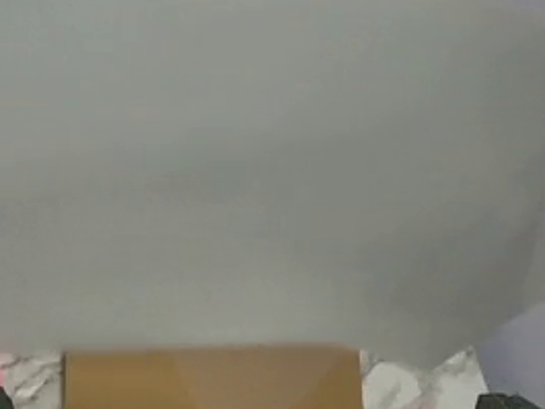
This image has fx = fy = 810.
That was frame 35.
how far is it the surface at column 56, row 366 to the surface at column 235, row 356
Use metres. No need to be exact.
0.16 m
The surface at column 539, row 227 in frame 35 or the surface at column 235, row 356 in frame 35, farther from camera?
the surface at column 235, row 356 in frame 35
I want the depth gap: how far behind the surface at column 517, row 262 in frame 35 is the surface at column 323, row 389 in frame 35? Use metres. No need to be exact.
0.34 m
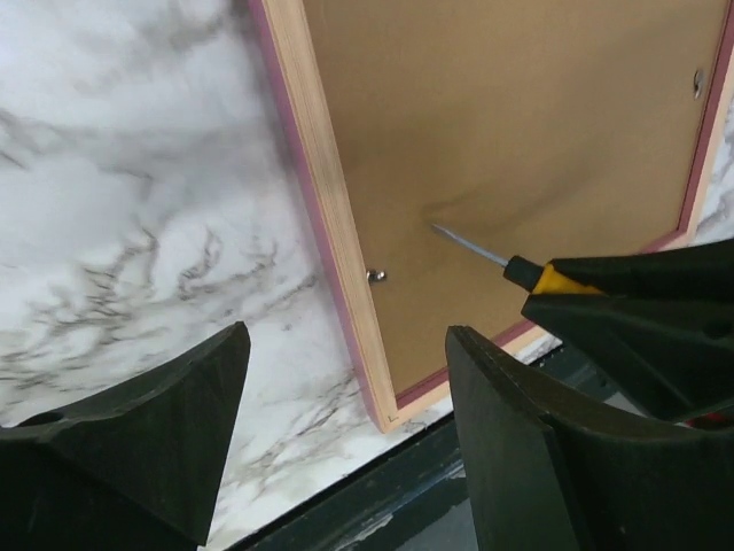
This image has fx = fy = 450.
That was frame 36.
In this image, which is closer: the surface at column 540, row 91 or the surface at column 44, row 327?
the surface at column 44, row 327
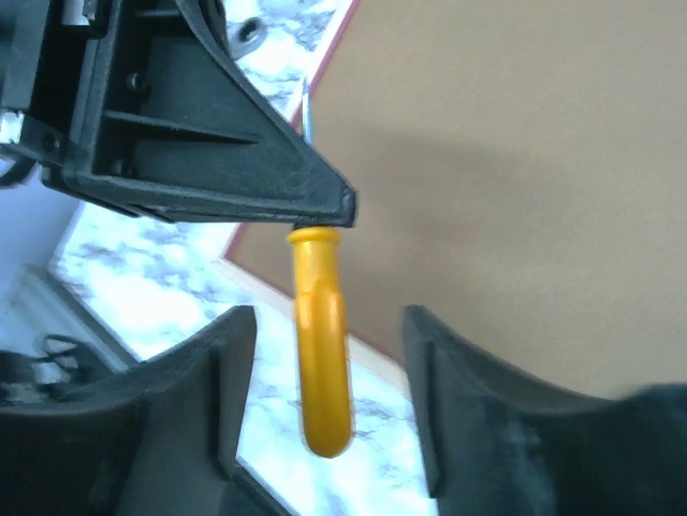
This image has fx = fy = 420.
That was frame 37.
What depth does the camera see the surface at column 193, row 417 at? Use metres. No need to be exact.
0.09 m
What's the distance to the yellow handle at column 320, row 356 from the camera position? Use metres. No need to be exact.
0.13 m
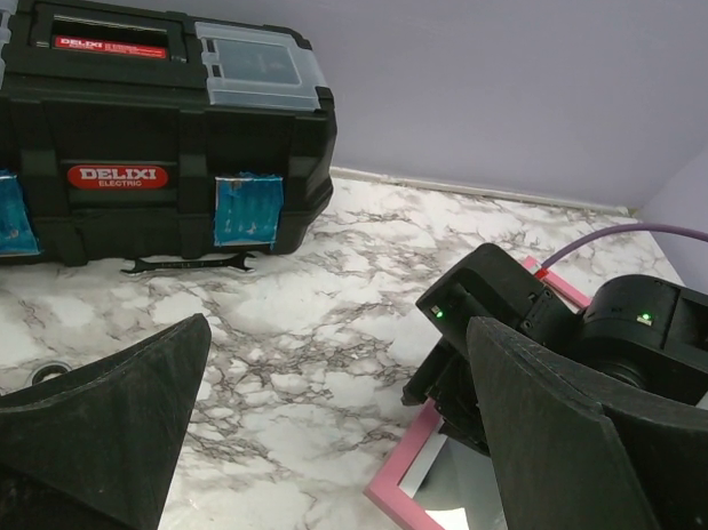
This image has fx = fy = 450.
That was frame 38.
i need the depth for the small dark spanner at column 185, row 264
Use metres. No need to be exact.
0.52 m
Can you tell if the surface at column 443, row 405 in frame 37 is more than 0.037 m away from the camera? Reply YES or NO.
YES
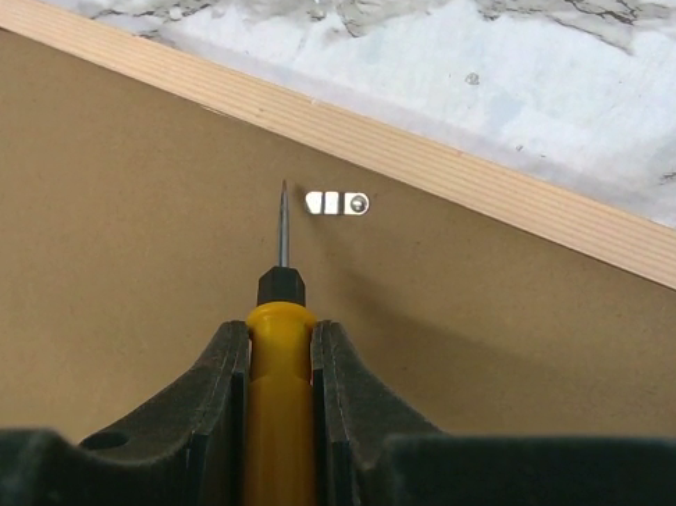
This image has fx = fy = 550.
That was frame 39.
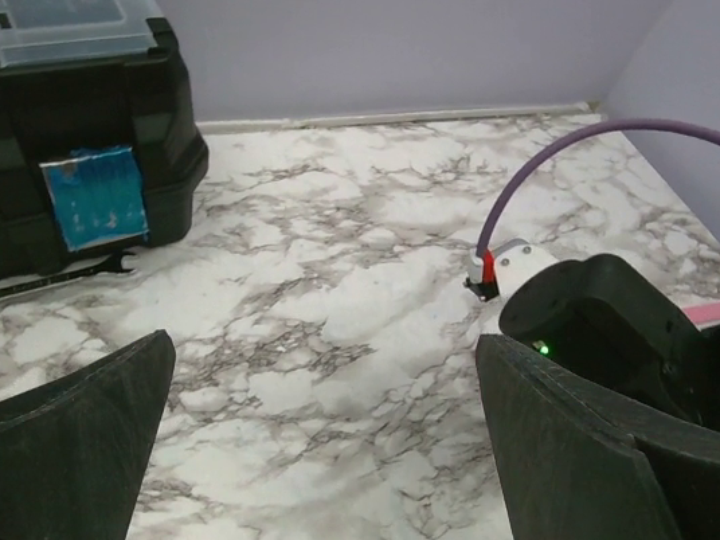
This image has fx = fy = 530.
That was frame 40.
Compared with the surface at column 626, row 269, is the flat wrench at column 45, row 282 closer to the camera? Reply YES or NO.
NO
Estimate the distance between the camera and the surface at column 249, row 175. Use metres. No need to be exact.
0.62 m
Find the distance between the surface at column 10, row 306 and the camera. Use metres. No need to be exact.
0.45 m
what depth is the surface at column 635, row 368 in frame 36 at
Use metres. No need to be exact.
0.20 m
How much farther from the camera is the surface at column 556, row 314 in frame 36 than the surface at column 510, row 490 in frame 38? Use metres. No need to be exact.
0.10 m
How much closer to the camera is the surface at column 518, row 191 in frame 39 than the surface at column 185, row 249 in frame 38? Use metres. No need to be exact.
0.33 m
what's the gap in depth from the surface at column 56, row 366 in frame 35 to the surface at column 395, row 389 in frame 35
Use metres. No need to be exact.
0.24 m
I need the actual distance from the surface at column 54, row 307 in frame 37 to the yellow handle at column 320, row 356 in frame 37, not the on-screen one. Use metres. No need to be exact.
0.54 m
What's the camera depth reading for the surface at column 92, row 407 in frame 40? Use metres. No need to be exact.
0.10 m
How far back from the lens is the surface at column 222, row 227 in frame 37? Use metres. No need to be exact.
0.42 m
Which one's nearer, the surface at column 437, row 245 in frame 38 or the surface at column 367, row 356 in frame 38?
the surface at column 367, row 356 in frame 38
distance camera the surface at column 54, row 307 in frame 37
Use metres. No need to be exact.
0.53 m
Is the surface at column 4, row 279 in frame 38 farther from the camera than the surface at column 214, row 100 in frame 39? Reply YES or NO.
YES
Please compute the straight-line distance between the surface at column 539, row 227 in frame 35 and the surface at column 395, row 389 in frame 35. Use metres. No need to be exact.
0.46 m
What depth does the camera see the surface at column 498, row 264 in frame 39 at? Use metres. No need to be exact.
0.18 m
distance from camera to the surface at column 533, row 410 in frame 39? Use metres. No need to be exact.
0.18 m
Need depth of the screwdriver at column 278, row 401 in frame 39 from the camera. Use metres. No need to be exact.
0.11 m
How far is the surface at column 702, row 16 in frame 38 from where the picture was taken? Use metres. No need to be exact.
0.59 m
